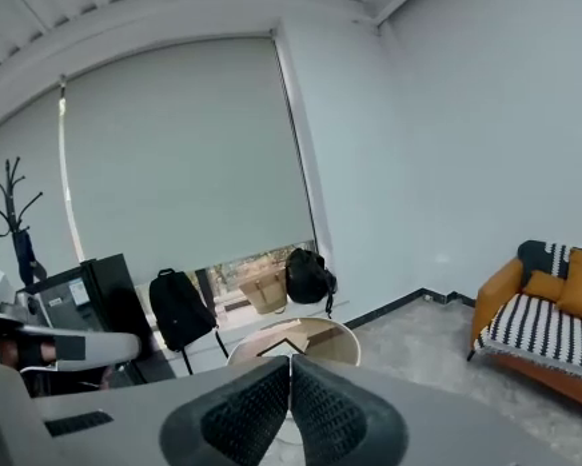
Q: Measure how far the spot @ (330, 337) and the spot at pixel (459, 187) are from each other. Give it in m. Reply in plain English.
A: The real-world distance between the spot @ (330, 337) and the spot at pixel (459, 187) is approximately 1.58 m.
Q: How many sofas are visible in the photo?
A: One
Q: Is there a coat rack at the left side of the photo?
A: Yes, there is a coat rack at the left side.
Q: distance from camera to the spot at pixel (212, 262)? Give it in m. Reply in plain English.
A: The spot at pixel (212, 262) lies at roughly 1.43 m from the camera.
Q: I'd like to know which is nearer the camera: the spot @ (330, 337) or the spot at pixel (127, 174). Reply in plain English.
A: When the spot @ (330, 337) and the spot at pixel (127, 174) are compared by distance to the camera, the closer is the spot @ (330, 337).
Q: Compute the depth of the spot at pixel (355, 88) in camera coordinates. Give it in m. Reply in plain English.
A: Relative to the camera, the spot at pixel (355, 88) sits at a depth of 1.50 m.
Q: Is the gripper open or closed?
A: The gripper is closed.
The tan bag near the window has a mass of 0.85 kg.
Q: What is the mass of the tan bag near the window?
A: The tan bag has a mass of 0.85 kg.
